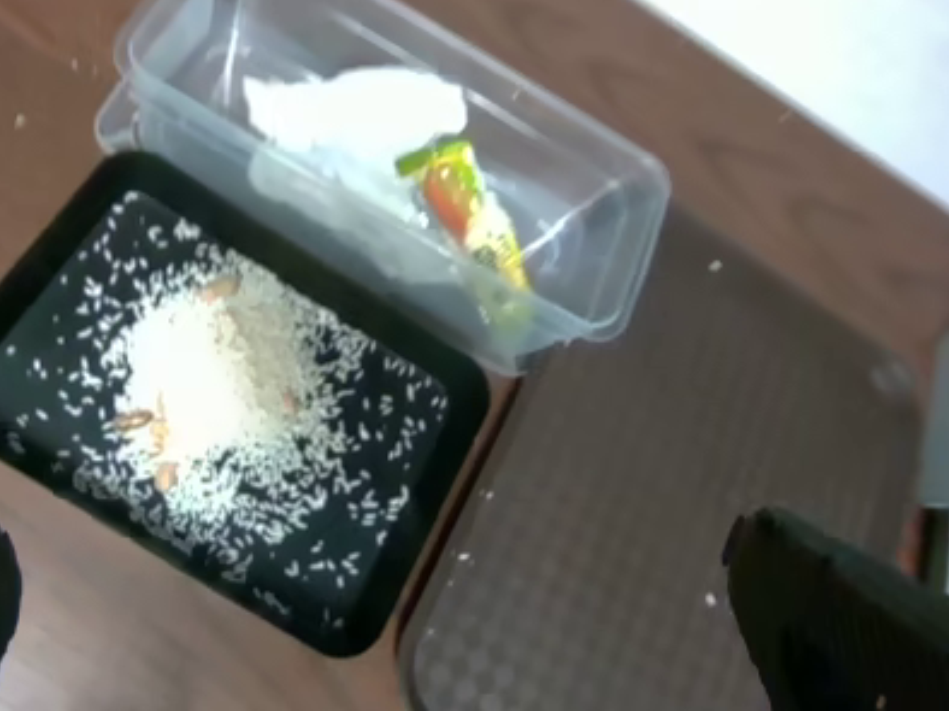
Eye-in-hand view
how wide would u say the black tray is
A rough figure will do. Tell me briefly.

The black tray is approximately 195 mm in width.

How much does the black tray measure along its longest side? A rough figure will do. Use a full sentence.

A ruler laid along the black tray would read about 287 mm.

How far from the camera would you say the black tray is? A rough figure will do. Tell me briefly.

The depth of the black tray is 440 mm.

